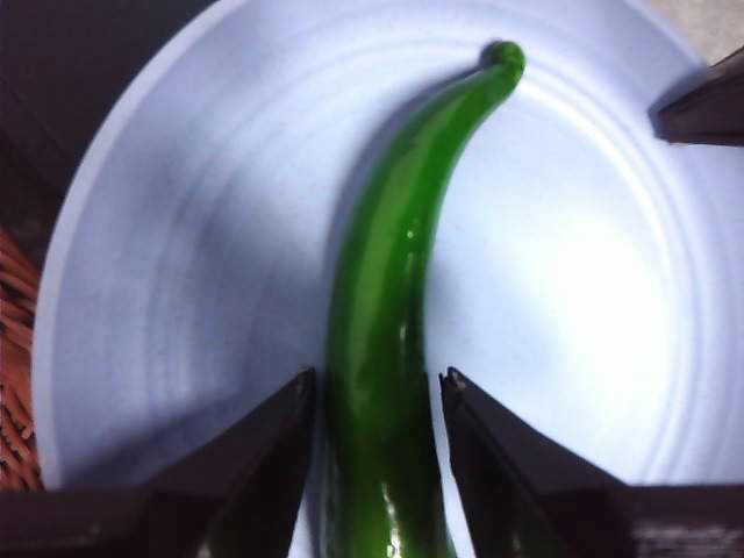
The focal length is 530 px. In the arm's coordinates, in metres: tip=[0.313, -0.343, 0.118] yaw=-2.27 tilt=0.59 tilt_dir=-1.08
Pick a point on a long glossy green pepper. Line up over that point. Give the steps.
Long glossy green pepper: pixel (386, 508)
Where the gripper would land: (380, 386)
Error right in the image ≈ -0.002 m
Error up in the image ≈ -0.025 m
Image right, in the arm's axes = (cos(yaw), sin(yaw)) = (cos(-2.27), sin(-2.27)) = (-0.644, -0.765)
Image up, in the arm's axes = (-sin(yaw), cos(yaw)) = (0.765, -0.644)
Move = error right × image right + error up × image up = -0.002 × (-0.644, -0.765) + (-0.025) × (0.765, -0.644) = (-0.018, 0.018) m
Target = tip + move = (0.313, -0.343) + (-0.018, 0.018) = (0.295, -0.325) m
Distance to move = √((-0.018)² + 0.018²) = 0.025 m
Already lined up (within 0.02 m)? 0.025 ≥ 0.02, so no
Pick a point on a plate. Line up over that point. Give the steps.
Plate: pixel (585, 295)
Where the gripper would land: (380, 386)
Error right in the image ≈ 0.076 m
Error up in the image ≈ 0.029 m
Image right, in the arm's axes = (cos(yaw), sin(yaw)) = (cos(-2.27), sin(-2.27)) = (-0.644, -0.765)
Image up, in the arm's axes = (-sin(yaw), cos(yaw)) = (0.765, -0.644)
Move = error right × image right + error up × image up = 0.076 × (-0.644, -0.765) + 0.029 × (0.765, -0.644) = (-0.027, -0.077) m
Target = tip + move = (0.313, -0.343) + (-0.027, -0.077) = (0.286, -0.420) m
Distance to move = √((-0.027)² + (-0.077)²) = 0.082 m
Already lined up (within 0.02 m)? 0.082 ≥ 0.02, so no
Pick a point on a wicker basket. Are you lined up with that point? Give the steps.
Wicker basket: pixel (19, 278)
Where the gripper would land: (380, 386)
Error right in the image ≈ -0.097 m
Error up in the image ≈ 0.032 m
Image right, in the arm's axes = (cos(yaw), sin(yaw)) = (cos(-2.27), sin(-2.27)) = (-0.644, -0.765)
Image up, in the arm's axes = (-sin(yaw), cos(yaw)) = (0.765, -0.644)
Move = error right × image right + error up × image up = -0.097 × (-0.644, -0.765) + 0.032 × (0.765, -0.644) = (0.087, 0.054) m
Target = tip + move = (0.313, -0.343) + (0.087, 0.054) = (0.400, -0.289) m
Distance to move = √(0.087² + 0.054²) = 0.102 m
Lined up (within 0.02 m)? 0.102 ≥ 0.02, so no
